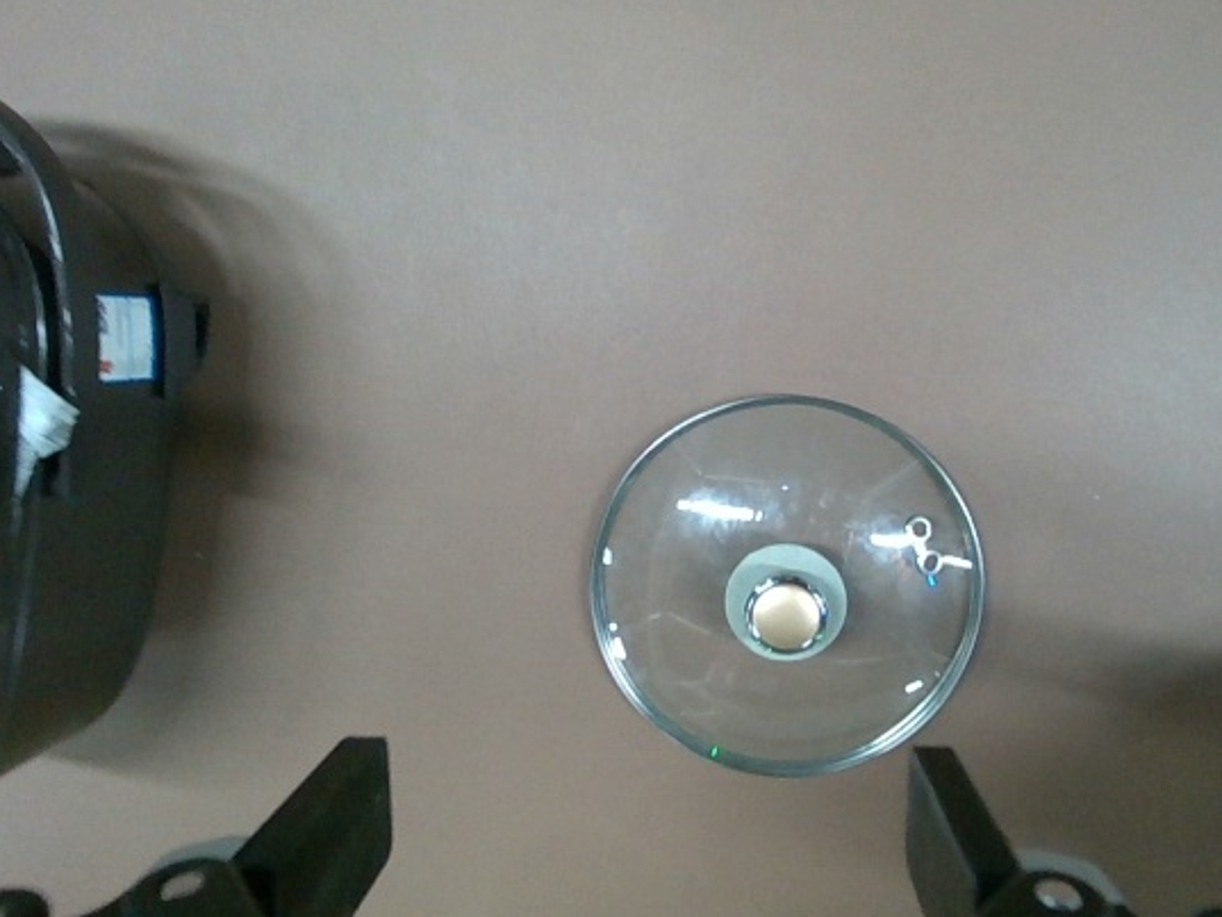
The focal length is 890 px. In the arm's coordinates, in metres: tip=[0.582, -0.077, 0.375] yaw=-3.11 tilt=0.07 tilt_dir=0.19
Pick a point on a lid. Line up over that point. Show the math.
Lid: at (786, 563)
Spot straight below the gripper: (734, 500)
Error right in the picture ≈ 0.030 m
Error up in the picture ≈ -0.032 m
Picture right, in the arm's axes = (cos(yaw), sin(yaw)) = (cos(-3.11), sin(-3.11)) = (-1.000, -0.032)
Picture up, in the arm's axes = (-sin(yaw), cos(yaw)) = (0.032, -1.000)
Move = error right * picture right + error up * picture up = 0.030 * (-1.000, -0.032) + (-0.032) * (0.032, -1.000) = (-0.031, 0.031) m
Target = tip + move = (0.582, -0.077) + (-0.031, 0.031) = (0.551, -0.046) m
Distance to move = sqrt((-0.031)^2 + 0.031^2) = 0.044 m
Lined up before moving (within 0.02 m)? 0.044 >= 0.02, so no
